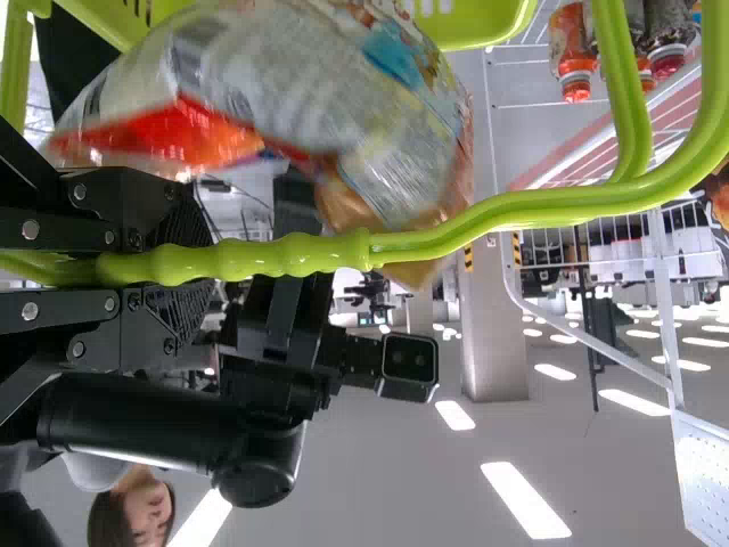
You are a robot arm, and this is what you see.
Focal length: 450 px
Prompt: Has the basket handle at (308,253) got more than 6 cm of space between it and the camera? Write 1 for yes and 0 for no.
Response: 1

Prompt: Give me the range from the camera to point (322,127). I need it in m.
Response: Roughly 0.163 m.

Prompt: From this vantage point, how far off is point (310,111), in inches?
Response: 6.4 in or so.

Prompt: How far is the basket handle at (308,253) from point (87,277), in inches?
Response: Roughly 2.6 in.

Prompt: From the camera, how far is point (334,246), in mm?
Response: Roughly 145 mm from the viewpoint.

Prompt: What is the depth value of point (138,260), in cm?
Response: 13.3 cm or so.

